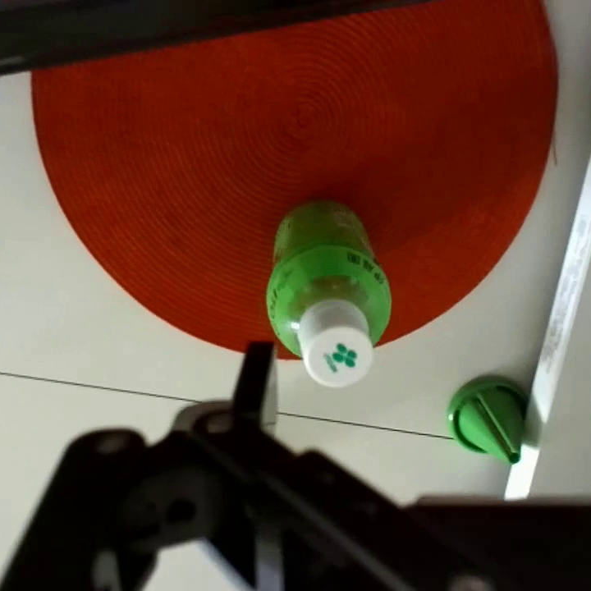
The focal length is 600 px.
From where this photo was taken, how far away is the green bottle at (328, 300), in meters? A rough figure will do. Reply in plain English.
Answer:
Measured from the camera, the green bottle at (328, 300) is 0.29 m away.
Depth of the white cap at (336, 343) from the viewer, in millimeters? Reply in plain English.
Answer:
The camera is separated from the white cap at (336, 343) by 262 mm.
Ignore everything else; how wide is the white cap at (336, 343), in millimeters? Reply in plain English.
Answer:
The width of the white cap at (336, 343) is 31 mm.
